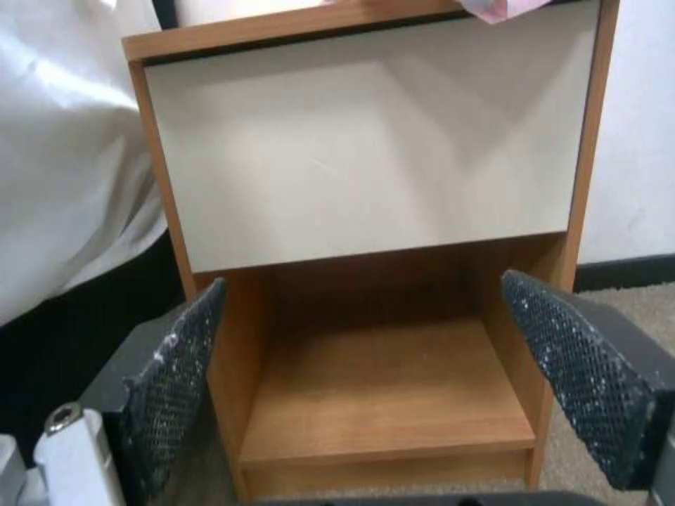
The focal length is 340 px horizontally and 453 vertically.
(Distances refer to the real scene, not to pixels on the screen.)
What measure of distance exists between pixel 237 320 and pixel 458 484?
343 millimetres

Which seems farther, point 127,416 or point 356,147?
point 356,147

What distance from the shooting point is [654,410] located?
69 mm

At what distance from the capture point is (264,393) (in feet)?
1.70

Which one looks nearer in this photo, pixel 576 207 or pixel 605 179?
pixel 576 207

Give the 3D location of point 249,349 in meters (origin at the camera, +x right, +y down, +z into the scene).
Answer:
(-0.130, 0.103, 0.503)

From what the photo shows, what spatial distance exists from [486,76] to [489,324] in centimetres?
35.7

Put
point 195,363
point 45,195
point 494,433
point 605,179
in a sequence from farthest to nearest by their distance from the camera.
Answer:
point 605,179 → point 494,433 → point 45,195 → point 195,363

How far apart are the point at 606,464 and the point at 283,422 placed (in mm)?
446

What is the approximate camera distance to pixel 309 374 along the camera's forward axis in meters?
0.54

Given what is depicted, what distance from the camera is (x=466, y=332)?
0.57 m

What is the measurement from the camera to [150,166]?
1.316ft

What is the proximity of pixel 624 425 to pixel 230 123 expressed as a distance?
29.6 cm

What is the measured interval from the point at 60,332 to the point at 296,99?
266mm

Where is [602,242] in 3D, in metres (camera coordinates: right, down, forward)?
(0.551, -0.022, 0.703)

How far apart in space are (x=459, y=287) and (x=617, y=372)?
0.61 meters

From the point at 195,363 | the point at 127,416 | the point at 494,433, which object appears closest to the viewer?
the point at 127,416

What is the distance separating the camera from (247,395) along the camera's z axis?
484 millimetres

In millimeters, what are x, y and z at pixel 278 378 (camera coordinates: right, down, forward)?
(-93, 144, 539)

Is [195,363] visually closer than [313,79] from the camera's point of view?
Yes

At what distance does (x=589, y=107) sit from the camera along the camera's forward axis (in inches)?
11.24

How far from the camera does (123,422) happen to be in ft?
0.23

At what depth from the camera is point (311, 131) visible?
0.977 feet
